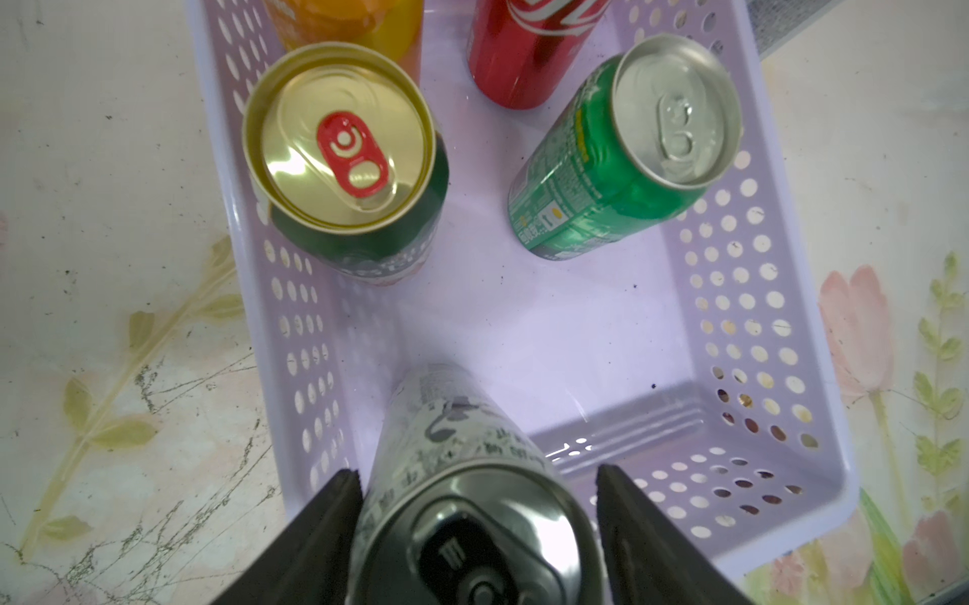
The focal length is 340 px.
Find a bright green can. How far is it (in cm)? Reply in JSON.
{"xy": [641, 141], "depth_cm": 12.1}
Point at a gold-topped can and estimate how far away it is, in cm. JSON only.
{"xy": [341, 141], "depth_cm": 10.1}
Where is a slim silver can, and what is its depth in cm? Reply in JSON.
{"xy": [476, 530], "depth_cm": 7.2}
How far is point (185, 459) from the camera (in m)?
0.188
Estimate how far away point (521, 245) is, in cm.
23.0
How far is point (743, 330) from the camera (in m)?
0.206
